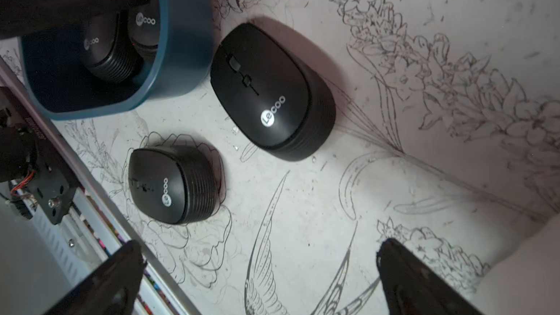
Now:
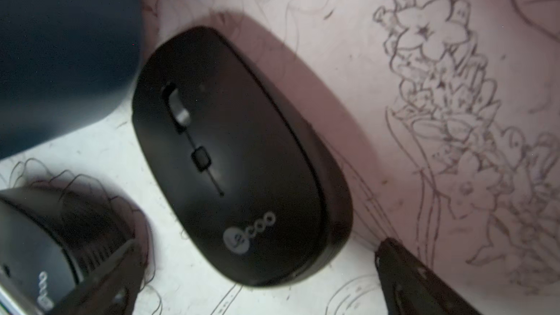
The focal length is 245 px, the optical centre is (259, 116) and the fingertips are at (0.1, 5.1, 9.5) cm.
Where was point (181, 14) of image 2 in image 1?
[232, 24]
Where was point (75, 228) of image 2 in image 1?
[182, 155]
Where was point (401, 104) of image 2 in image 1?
[353, 40]
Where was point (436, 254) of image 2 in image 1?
[399, 128]
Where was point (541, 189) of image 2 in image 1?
[447, 67]
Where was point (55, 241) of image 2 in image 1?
[171, 159]
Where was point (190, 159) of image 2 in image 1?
[241, 83]
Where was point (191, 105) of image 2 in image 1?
[240, 60]
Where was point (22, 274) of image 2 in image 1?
[153, 185]
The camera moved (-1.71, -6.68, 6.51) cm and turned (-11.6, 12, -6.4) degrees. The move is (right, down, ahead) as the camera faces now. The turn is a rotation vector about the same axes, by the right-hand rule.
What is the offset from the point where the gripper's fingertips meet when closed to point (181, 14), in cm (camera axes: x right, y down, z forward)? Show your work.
Same point in image 1: (232, 24)
Lens distortion: small, but non-square pixels can throw off triangulation
Depth by eye ≈ 10.0 cm
Right of the camera ≈ -3.2 cm
Down from the camera ≈ -3.9 cm
From the fingertips = (right, down, depth) − fingertips = (-3.2, -3.9, 10.0) − (0.1, 5.1, 9.5) = (-3.3, -9.0, 0.5) cm
Between the fingers? no
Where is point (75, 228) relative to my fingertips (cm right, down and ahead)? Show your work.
Same point in image 1: (182, 155)
Lens distortion: small
Without the rotation = (182, 155) rotated by (11.6, -12, 6.4) degrees = (120, 94)
Shift in y = 94 − 228 = -134 px
Pixels from centre = 94 − 116 = -22 px
Depth = (focal length × move down − pixels from centre × move ahead) ÷ shift = (245 × (-6.68) − (-22) × 6.51) ÷ (-134) = (-1636.6 − (-143.22)) ÷ (-134) = -1493.38 ÷ (-134) = 11.1 cm
Right of the camera ≈ -8.3 cm
Down from the camera ≈ 4.8 cm
From the fingertips = (right, down, depth) − fingertips = (-8.3, 4.8, 11.1) − (0.1, 5.1, 9.5) = (-8.4, -0.3, 1.6) cm
Between the fingers? no
